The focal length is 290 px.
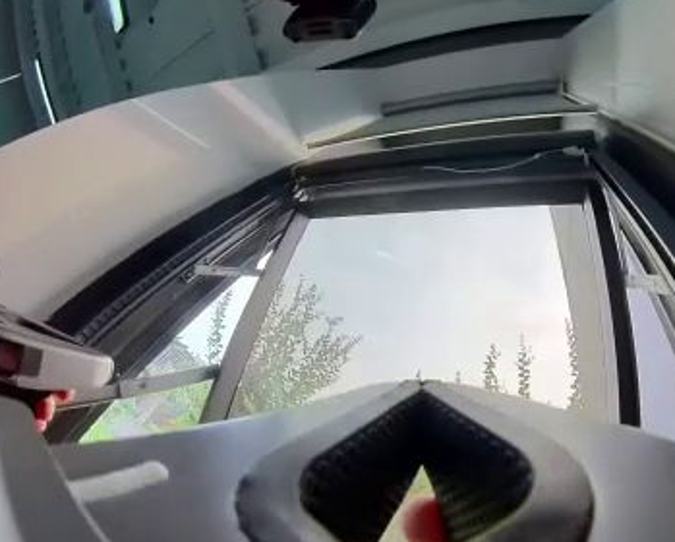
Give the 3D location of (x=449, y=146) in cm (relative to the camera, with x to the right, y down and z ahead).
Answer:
(21.2, -24.6, 51.4)

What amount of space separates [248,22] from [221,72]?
436 millimetres

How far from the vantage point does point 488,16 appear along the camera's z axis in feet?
2.70

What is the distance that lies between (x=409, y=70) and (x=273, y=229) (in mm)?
911

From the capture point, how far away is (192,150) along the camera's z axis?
541 millimetres

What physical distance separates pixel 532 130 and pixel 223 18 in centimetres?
199.4

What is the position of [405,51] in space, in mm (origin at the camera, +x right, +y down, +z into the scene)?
(261, -1015, 1120)

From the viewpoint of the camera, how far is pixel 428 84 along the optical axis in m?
1.03

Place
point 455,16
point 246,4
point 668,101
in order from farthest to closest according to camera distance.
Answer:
point 246,4
point 455,16
point 668,101

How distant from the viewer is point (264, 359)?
1.944 ft

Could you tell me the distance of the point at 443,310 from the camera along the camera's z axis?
45.9 cm

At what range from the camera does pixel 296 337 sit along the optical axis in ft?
1.91

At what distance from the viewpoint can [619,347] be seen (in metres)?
0.25

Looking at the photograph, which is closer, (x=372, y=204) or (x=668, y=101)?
(x=668, y=101)

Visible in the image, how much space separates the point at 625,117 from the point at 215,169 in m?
0.79

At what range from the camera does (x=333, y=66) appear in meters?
1.34

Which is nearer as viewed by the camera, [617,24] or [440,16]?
[617,24]

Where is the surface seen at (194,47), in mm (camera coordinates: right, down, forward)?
(-1216, -1656, 1919)

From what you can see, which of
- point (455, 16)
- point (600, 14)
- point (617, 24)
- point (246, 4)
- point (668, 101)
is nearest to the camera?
point (668, 101)

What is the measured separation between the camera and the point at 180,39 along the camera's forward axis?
1941 mm

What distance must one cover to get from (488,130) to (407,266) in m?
0.35

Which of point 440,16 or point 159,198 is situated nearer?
point 159,198

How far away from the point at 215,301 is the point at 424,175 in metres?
0.49
